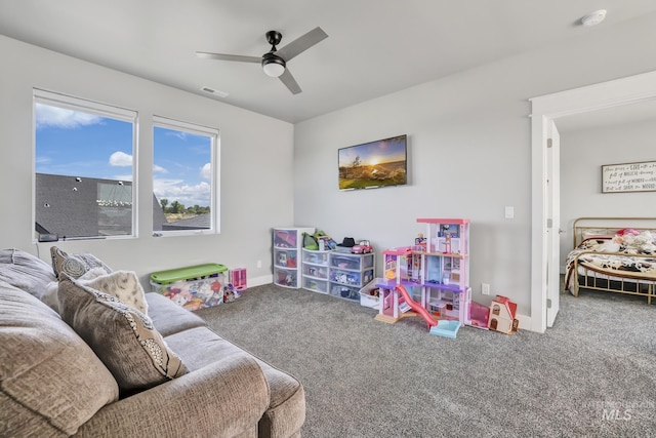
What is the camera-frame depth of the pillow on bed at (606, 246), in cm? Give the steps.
Edges: (596, 249), (619, 249)
Physical size parallel to the image plane ≈ 32.7 cm
Size in the image = 619 - 596 = 23 px
Focal length ≈ 280 px
Depth = focal length * physical size / size in the image = 280 * 32.7 / 23 = 398.1 cm
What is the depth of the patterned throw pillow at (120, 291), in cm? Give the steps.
Edges: (78, 279), (147, 312)
Physical size parallel to the image plane ≈ 37.5 cm
Size in the image = sqrt((147 - 78)^2 + (312 - 279)^2) = 76 px
Depth = focal length * physical size / size in the image = 280 * 37.5 / 76 = 138.2 cm
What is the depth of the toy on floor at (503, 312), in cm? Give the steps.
Edges: (503, 296), (503, 333)
Physical size parallel to the image plane ≈ 34.9 cm
Size in the image = 333 - 296 = 37 px
Depth = focal length * physical size / size in the image = 280 * 34.9 / 37 = 264.1 cm
